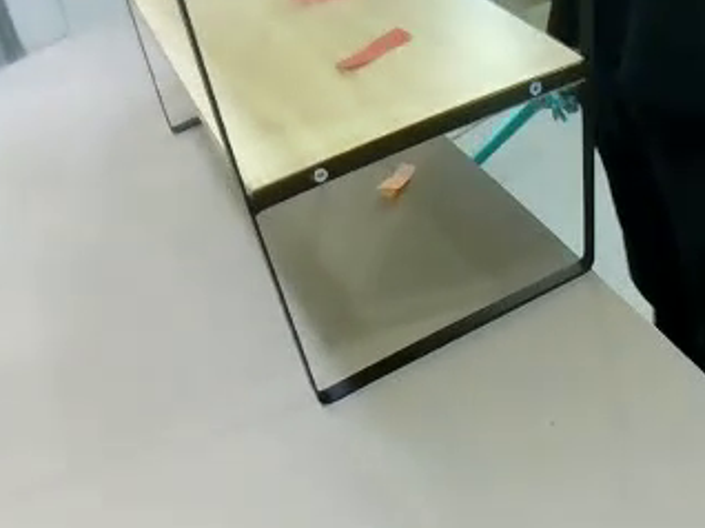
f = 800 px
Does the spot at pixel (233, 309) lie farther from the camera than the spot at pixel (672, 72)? no
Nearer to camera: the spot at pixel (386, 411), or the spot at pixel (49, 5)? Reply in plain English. Depth-wise, of the spot at pixel (386, 411) and the spot at pixel (49, 5), the nearer is the spot at pixel (386, 411).
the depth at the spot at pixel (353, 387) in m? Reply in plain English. The spot at pixel (353, 387) sits 0.496m from the camera.
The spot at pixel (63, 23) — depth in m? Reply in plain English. Measured from the camera, the spot at pixel (63, 23) is 3.207m away.
